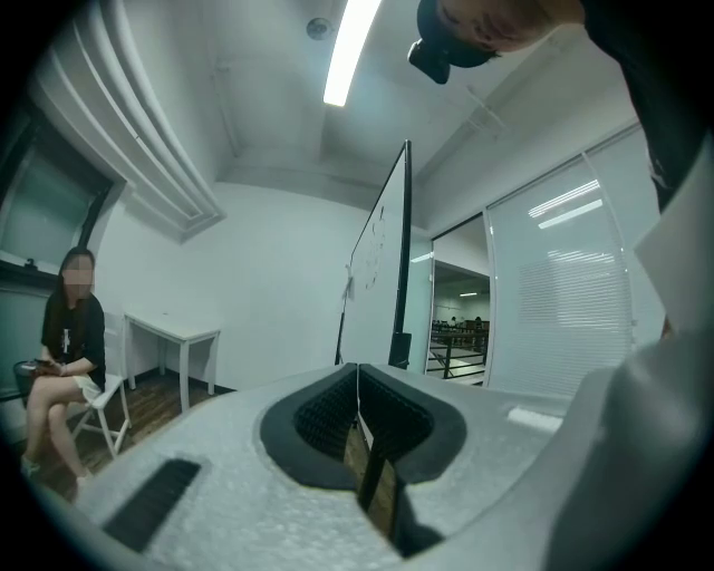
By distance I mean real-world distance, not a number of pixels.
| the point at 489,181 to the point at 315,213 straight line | 2.14 m. |
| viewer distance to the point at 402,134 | 1.84 m. |
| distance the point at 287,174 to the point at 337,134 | 0.91 m. |
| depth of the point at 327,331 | 1.83 m. |
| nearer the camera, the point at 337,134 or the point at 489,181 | The point at 489,181. |
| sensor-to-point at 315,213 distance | 2.00 m. |
